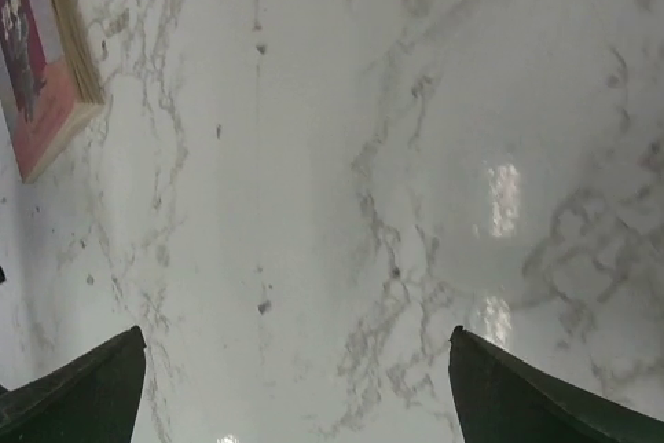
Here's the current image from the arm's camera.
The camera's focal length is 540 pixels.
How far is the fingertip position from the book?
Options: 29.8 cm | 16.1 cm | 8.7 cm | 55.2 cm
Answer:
29.8 cm
